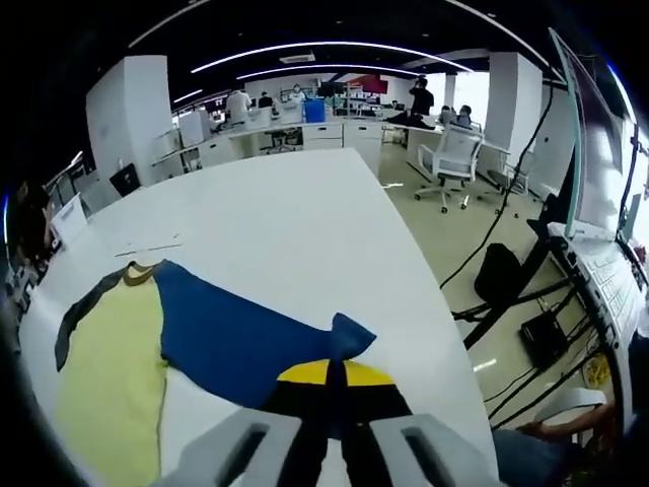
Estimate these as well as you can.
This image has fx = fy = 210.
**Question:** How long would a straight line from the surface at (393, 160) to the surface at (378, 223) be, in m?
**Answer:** 3.246 metres

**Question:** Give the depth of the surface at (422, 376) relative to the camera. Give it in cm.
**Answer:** 18.0 centimetres

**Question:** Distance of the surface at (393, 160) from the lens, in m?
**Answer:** 3.086 metres

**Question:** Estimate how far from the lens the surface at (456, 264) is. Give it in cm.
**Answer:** 134.2 centimetres

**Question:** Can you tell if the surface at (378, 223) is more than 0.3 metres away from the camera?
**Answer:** yes

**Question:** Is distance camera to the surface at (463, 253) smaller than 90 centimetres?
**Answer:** no

